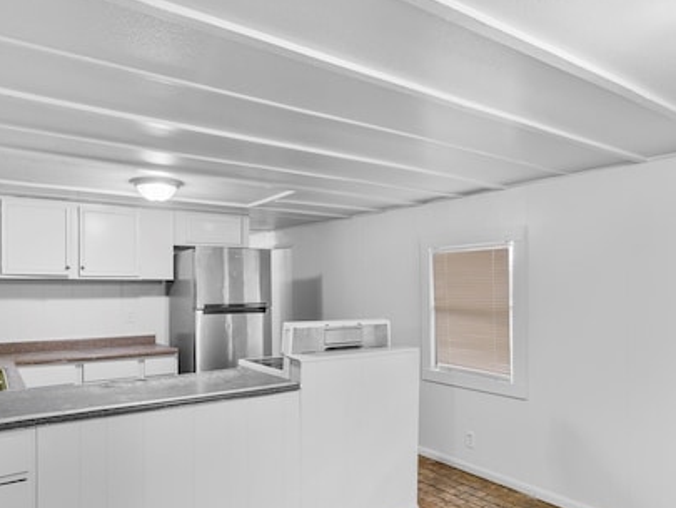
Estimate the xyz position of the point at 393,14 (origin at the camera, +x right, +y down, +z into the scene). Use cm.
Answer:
(15, -65, 145)

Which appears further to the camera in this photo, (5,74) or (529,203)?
(529,203)

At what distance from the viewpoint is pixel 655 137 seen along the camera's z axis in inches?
107

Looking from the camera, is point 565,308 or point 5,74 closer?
point 5,74

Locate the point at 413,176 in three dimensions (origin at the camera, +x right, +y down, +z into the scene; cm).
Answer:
(49, -51, 346)

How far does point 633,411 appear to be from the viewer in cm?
312

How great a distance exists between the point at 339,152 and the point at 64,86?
1425 mm

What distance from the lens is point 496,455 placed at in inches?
151

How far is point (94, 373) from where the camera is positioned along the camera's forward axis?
3.96m

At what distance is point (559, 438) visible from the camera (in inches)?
136

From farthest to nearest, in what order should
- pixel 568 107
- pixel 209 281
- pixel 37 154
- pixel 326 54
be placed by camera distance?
1. pixel 209 281
2. pixel 37 154
3. pixel 568 107
4. pixel 326 54

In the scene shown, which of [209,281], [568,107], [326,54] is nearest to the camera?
[326,54]

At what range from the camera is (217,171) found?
126 inches

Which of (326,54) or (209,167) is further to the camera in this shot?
(209,167)

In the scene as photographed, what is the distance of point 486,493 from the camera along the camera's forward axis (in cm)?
359

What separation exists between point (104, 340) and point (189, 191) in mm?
1827

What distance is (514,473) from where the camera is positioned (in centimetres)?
371

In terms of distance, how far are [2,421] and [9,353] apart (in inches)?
102

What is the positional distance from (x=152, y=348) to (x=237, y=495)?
8.05ft

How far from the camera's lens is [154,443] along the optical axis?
2210 mm

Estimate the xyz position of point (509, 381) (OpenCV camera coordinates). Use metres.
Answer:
(1.29, 0.97, 3.80)

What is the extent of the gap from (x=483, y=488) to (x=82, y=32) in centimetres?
375

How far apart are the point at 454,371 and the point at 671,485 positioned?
162 centimetres
